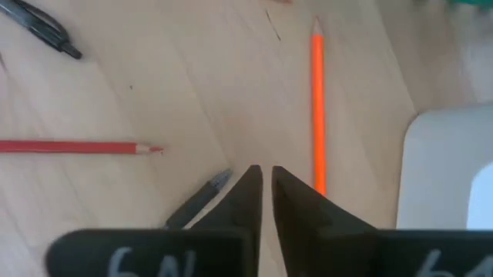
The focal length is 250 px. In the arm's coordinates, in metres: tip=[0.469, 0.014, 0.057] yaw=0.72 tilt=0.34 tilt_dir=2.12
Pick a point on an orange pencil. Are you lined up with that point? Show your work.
Orange pencil: at (317, 37)
Going straight down, the gripper lands at: (255, 162)
Error right in the picture ≈ 0.042 m
Error up in the picture ≈ 0.084 m
Picture right, in the arm's axes = (cos(yaw), sin(yaw)) = (cos(0.72), sin(0.72)) = (0.752, 0.659)
Picture up, in the arm's axes = (-sin(yaw), cos(yaw)) = (-0.659, 0.752)
Move = error right × picture right + error up × picture up = 0.042 × (0.752, 0.659) + 0.084 × (-0.659, 0.752) = (-0.024, 0.091) m
Target = tip + move = (0.469, 0.014) + (-0.024, 0.091) = (0.445, 0.105) m
Distance to move = √((-0.024)² + 0.091²) = 0.094 m
Lined up (within 0.02 m)? 0.094 ≥ 0.02, so no
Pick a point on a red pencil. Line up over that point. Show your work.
Red pencil: at (18, 146)
Going straight down, the gripper lands at: (255, 162)
Error right in the picture ≈ -0.151 m
Error up in the picture ≈ 0.011 m
Picture right, in the arm's axes = (cos(yaw), sin(yaw)) = (cos(0.72), sin(0.72)) = (0.752, 0.659)
Picture up, in the arm's axes = (-sin(yaw), cos(yaw)) = (-0.659, 0.752)
Move = error right × picture right + error up × picture up = -0.151 × (0.752, 0.659) + 0.011 × (-0.659, 0.752) = (-0.121, -0.091) m
Target = tip + move = (0.469, 0.014) + (-0.121, -0.091) = (0.348, -0.077) m
Distance to move = √((-0.121)² + (-0.091)²) = 0.151 m
Lined up already (within 0.02 m)? 0.151 ≥ 0.02, so no
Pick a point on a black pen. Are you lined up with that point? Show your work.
Black pen: at (28, 15)
Going straight down, the gripper lands at: (255, 162)
Error right in the picture ≈ -0.138 m
Error up in the picture ≈ 0.091 m
Picture right, in the arm's axes = (cos(yaw), sin(yaw)) = (cos(0.72), sin(0.72)) = (0.752, 0.659)
Picture up, in the arm's axes = (-sin(yaw), cos(yaw)) = (-0.659, 0.752)
Move = error right × picture right + error up × picture up = -0.138 × (0.752, 0.659) + 0.091 × (-0.659, 0.752) = (-0.164, -0.023) m
Target = tip + move = (0.469, 0.014) + (-0.164, -0.023) = (0.305, -0.009) m
Distance to move = √((-0.164)² + (-0.023)²) = 0.166 m
Lined up (within 0.02 m)? 0.166 ≥ 0.02, so no
